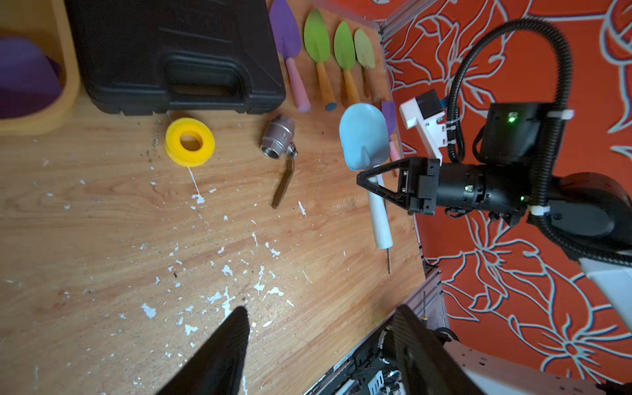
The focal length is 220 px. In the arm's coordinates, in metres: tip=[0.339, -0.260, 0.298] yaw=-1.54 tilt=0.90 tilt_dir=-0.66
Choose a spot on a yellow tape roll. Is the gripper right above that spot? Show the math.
Yellow tape roll: pixel (189, 142)
Going straight down, the gripper lands at: (195, 259)
Gap right in the image ≈ -0.021 m
Gap up in the image ≈ 0.154 m
Image right, in the arm's axes = (cos(yaw), sin(yaw)) = (cos(-1.54), sin(-1.54)) = (0.031, -1.000)
Image up, in the arm's axes = (-sin(yaw), cos(yaw)) = (1.000, 0.031)
Move = gap right × image right + gap up × image up = -0.021 × (0.031, -1.000) + 0.154 × (1.000, 0.031) = (0.153, 0.026) m
New position = tip + move = (0.339, -0.260) + (0.153, 0.026) = (0.492, -0.234) m
Distance to move = √(0.153² + 0.026²) = 0.155 m
Lined up (within 0.02 m)? 0.155 ≥ 0.02, so no
